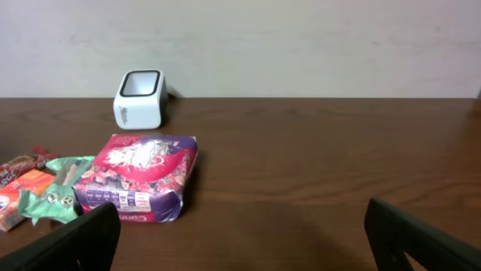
Q: Tell me which way, left or right, the TCP should go for the scanner at (139,98). Tell me briefly.
A: Left, that's it.
Q: How far is the fingertip position from the pink pack at (139,177)? (Unit: cm) Tell me briefly.
A: Distance is 21.5 cm.
Q: What's the camera depth reading for the scanner at (139,98)? (Unit: cm) Tell me briefly.
A: About 45.6 cm from the camera.
